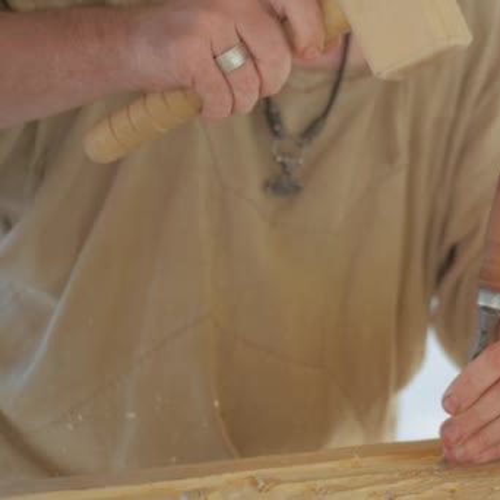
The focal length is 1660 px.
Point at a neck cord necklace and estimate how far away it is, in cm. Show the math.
Pixel: (303, 141)
Edges: (269, 192), (350, 35)
Size in pixels = sqrt((350 - 269)**2 + (192 - 35)**2) = 177 px
True size ~ 13.9 cm
Depth = focal length * true size / size in pixels = 1660 * 13.9 / 177 = 130.4 cm
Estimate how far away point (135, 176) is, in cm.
127.7
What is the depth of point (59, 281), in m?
1.282
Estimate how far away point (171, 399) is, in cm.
130.1
